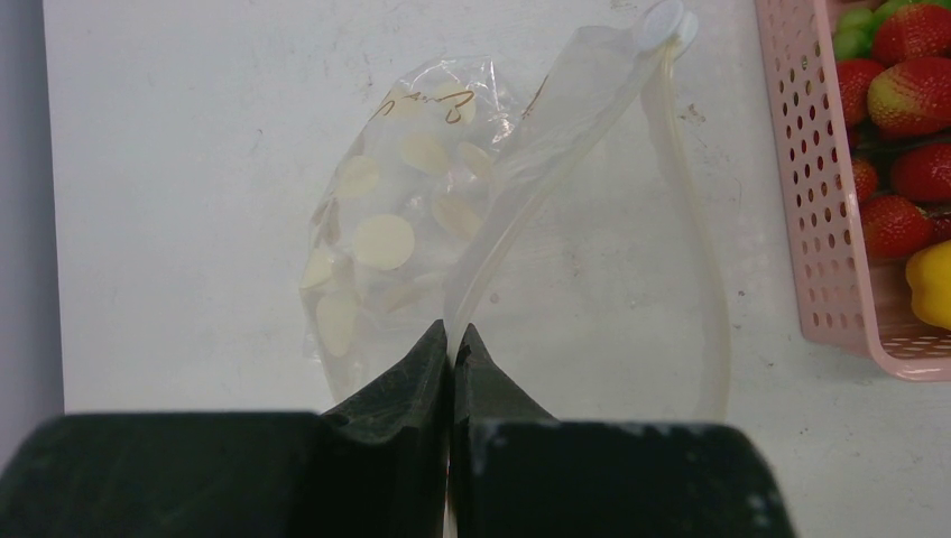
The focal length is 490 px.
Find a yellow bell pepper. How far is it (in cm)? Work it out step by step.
Position in the image: (929, 263)
Opposite edges: (928, 248), (928, 323)
Apparent size = 323 - 248 = 75 px
Real size ≈ 4.2 cm
Depth = focal length * real size / apparent size = 490 * 4.2 / 75 = 27.4 cm
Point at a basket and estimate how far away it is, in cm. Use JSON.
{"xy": [853, 296], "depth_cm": 24.3}
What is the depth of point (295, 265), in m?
0.375
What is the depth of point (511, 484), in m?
0.030
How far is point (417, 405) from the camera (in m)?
0.083
